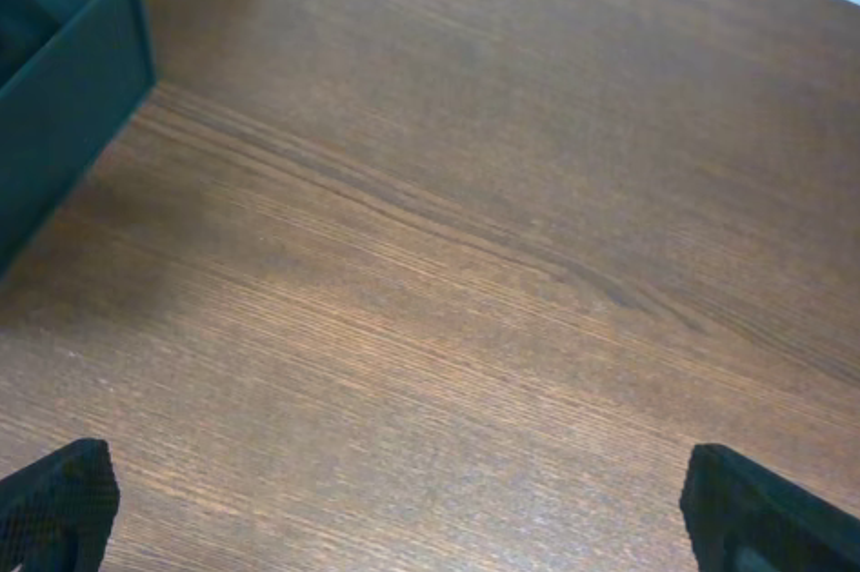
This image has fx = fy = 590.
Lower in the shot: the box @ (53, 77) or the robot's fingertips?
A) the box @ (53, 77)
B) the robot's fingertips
B
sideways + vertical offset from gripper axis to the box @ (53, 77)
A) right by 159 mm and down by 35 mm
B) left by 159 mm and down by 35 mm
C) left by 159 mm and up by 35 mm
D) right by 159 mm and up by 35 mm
C
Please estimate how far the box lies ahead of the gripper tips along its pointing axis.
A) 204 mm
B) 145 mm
A
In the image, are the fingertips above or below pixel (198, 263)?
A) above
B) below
B
